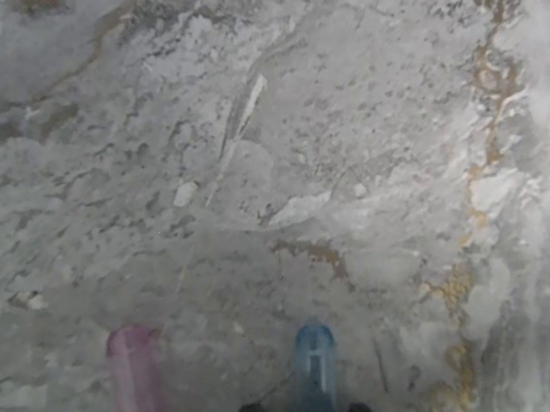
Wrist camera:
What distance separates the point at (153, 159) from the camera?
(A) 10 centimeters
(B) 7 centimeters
A
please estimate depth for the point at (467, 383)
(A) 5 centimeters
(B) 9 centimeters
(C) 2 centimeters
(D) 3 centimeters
B
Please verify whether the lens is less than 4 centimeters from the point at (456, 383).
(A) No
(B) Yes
A
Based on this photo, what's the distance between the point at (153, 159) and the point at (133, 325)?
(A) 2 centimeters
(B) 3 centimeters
B
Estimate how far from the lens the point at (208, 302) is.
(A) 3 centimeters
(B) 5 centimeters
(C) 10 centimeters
C
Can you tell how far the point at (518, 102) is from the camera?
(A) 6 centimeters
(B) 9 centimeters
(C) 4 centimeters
B
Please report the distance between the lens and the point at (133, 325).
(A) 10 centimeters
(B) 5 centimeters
A
